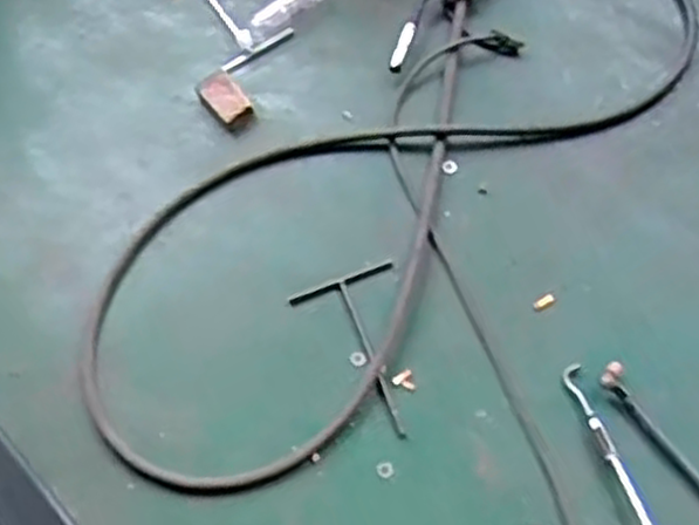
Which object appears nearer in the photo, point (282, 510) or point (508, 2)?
point (282, 510)

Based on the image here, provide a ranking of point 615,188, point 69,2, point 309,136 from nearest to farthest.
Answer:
point 615,188 → point 309,136 → point 69,2

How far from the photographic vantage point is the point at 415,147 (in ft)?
5.499

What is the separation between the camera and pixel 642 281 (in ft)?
4.900

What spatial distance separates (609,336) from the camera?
1.467m

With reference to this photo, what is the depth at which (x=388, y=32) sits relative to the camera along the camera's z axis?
1780mm

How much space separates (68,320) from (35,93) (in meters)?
0.545

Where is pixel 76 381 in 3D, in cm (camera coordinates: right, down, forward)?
(-45.8, 20.0, 149.0)

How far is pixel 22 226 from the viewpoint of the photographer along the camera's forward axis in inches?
66.11

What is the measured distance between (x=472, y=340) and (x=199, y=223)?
0.545 metres

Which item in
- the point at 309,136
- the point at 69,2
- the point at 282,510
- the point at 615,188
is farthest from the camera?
the point at 69,2

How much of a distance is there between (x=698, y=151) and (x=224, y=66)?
915mm

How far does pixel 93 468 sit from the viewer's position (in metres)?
1.428

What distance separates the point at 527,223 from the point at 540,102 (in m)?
0.327

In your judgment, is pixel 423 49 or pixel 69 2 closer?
pixel 423 49

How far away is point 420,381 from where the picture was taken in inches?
57.05

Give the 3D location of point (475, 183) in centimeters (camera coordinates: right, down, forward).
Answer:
(22.6, -14.1, 160.6)

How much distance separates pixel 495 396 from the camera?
1.427 m

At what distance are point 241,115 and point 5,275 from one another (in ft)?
1.745

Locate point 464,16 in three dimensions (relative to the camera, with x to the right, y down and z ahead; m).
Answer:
(0.235, -0.502, 1.852)

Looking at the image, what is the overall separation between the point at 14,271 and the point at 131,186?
0.264 metres

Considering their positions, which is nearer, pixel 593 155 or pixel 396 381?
pixel 396 381

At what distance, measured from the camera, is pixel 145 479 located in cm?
142.1
